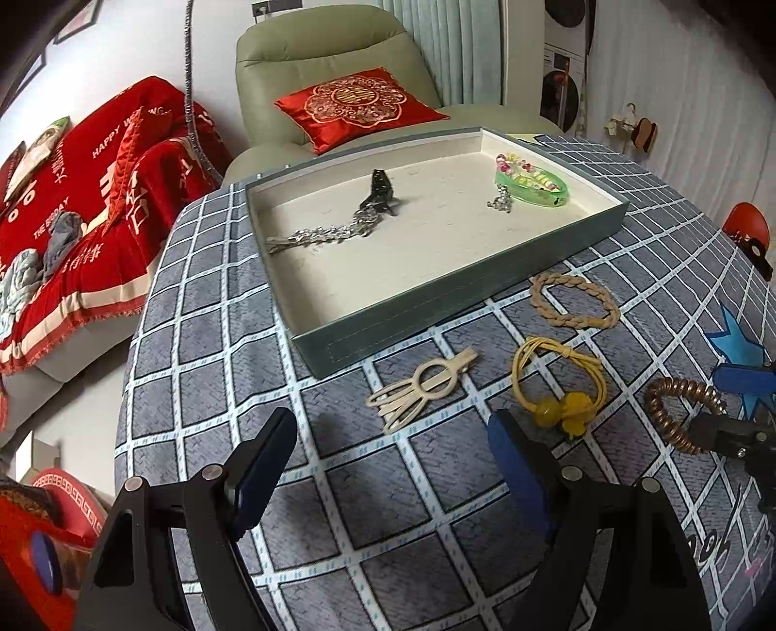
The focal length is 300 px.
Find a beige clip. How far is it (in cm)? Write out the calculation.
Location: (405, 397)
Edge pixels: (380, 415), (477, 356)
Size in the image = sqrt((477 - 380)**2 + (415 - 356)**2) = 114 px
Real size ~ 5.2 cm
Distance = focal length * real size / size in the image = 300 * 5.2 / 114 = 13.7 cm
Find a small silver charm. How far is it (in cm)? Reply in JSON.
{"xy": [502, 202], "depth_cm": 22.5}
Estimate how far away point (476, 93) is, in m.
0.884
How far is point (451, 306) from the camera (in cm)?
15.3
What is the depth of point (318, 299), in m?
0.174
